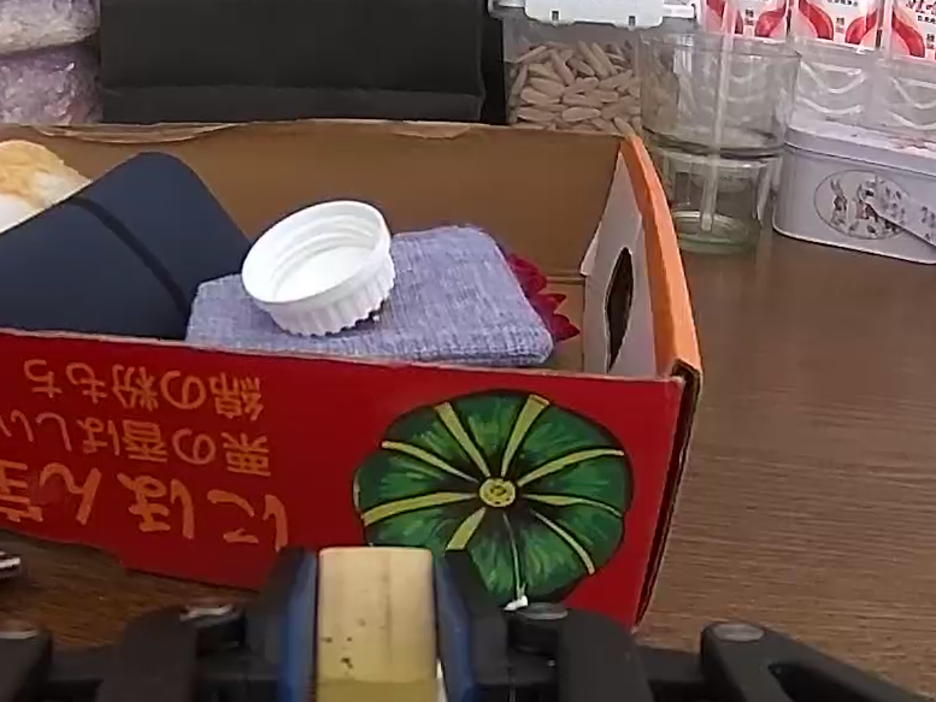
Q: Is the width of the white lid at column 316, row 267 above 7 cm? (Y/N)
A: N.
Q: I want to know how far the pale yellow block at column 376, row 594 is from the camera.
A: About 11.9 cm.
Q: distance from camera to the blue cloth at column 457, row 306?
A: 25.3 cm or so.
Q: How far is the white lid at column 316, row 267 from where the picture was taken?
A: Maybe 24.5 cm.
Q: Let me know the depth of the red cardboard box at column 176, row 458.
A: 20.1 cm, roughly.
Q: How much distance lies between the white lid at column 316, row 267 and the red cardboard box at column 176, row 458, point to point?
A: 7.1 cm or so.
